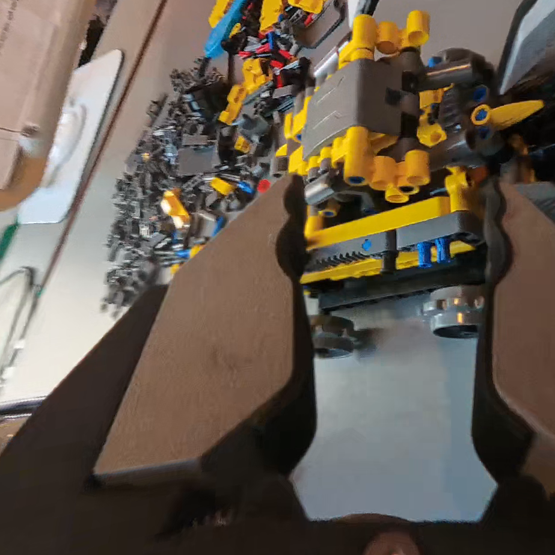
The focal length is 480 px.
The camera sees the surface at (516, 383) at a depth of 6.8 centimeters.
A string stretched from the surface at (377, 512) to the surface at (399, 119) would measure 17.1 centimeters.
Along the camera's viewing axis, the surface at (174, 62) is 51.7 centimeters out.
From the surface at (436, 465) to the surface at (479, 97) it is 15.0 centimeters.
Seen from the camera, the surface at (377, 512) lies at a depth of 22.0 centimeters.
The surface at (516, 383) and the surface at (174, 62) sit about 52.5 centimeters from each other.
